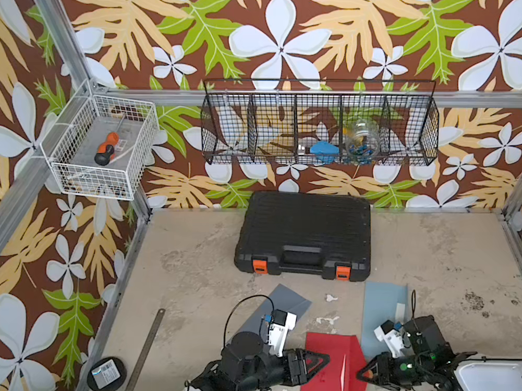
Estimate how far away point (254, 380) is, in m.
0.701
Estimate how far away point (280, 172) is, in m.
1.169
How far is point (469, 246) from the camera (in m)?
1.150
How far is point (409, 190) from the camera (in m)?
1.211
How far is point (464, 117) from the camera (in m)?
1.009
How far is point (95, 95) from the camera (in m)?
0.920
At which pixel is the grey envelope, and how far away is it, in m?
(283, 299), 1.032 m
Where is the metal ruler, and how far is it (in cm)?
(147, 347), 94.1 cm
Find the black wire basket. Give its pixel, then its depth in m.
(263, 122), 0.998 m
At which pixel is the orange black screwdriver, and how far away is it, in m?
(105, 152), 0.812 m
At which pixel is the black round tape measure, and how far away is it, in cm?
(106, 374), 87.5 cm
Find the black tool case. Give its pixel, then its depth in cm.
(285, 232), 110.1 cm
